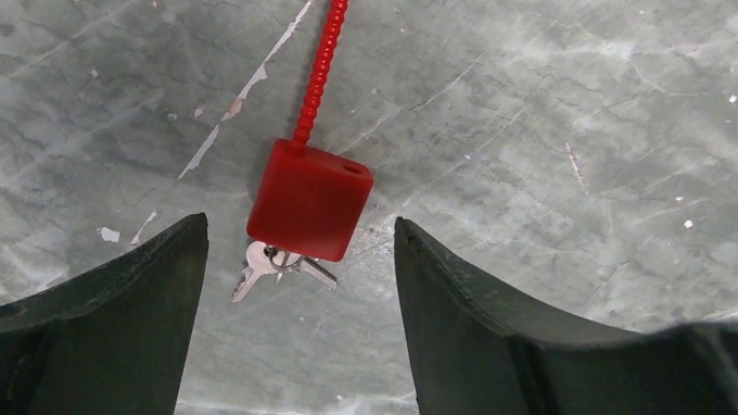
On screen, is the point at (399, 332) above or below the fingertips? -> below
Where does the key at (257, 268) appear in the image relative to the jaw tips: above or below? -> below
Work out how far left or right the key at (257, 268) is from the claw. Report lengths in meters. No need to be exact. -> 0.02 left
